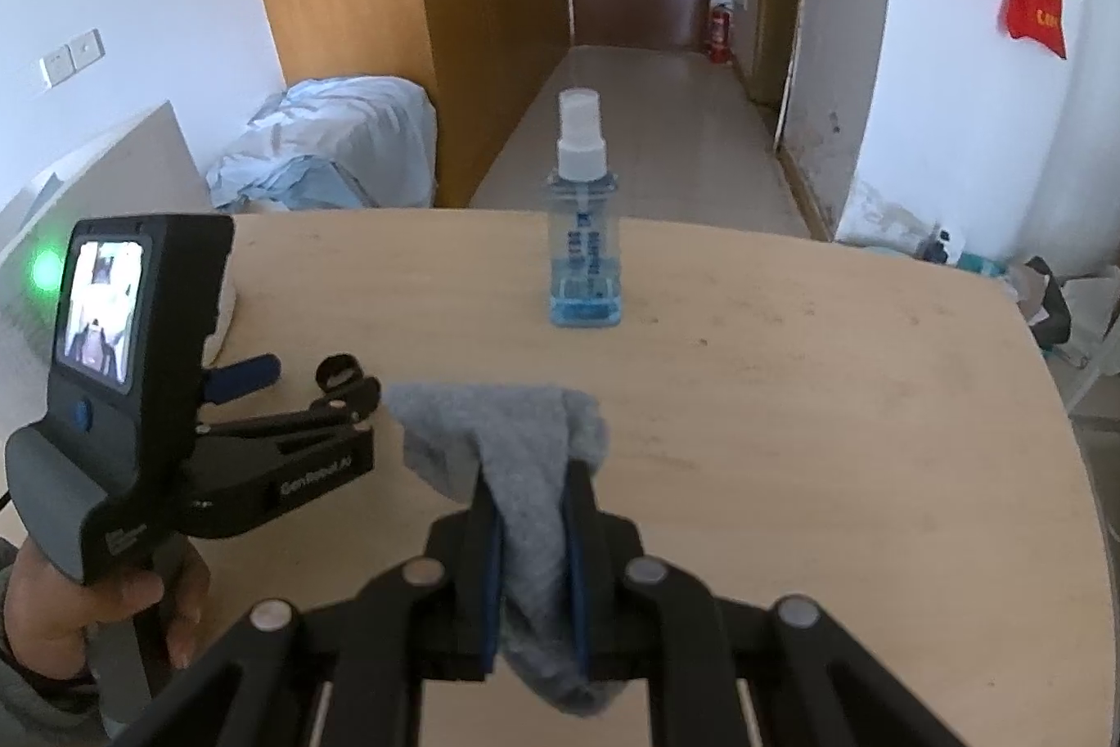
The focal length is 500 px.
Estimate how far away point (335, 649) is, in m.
0.064
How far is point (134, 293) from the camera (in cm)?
10.9
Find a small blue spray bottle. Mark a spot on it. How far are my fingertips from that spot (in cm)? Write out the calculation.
Where the fingertips would meet: at (536, 485), depth ≈ 12.9 cm
Small blue spray bottle: at (582, 190), depth ≈ 22.5 cm
Forward = object depth - fingertip depth = 22.5 - 12.9 = 9.6 cm
Right of the fingertips ≈ 2.2 cm
Down from the fingertips ≈ -10.9 cm
Straight-line distance = √(forward² + right² + down²) = √(9.6² + 2.2² + (-10.9)²) = 14.7 cm
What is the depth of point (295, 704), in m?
0.054
